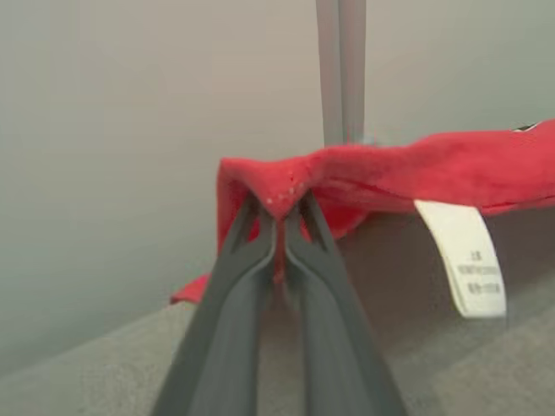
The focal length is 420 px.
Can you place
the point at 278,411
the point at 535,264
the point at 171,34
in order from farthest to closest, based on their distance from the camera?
the point at 171,34 > the point at 535,264 > the point at 278,411

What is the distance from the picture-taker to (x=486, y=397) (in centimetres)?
15.3

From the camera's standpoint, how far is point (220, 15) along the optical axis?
376 millimetres

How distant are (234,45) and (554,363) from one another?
1.168 feet

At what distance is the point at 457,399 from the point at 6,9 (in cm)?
36.3

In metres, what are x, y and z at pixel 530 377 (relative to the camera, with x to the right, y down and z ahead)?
(0.092, 0.061, 0.155)

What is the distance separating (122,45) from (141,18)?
0.029m

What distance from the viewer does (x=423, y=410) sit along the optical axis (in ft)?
0.500

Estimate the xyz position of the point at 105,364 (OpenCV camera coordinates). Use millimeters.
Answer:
(-80, 73, 195)

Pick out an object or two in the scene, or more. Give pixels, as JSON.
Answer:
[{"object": "red-and-white shirt", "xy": [528, 162]}]

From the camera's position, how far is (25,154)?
1.170ft

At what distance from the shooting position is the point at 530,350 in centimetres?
16.3

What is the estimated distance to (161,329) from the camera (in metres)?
0.210

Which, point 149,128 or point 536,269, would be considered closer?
point 536,269

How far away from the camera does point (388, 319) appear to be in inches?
7.15

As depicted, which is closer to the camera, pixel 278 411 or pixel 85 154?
pixel 278 411

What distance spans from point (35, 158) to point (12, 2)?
0.446ft

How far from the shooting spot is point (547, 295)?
0.601 ft
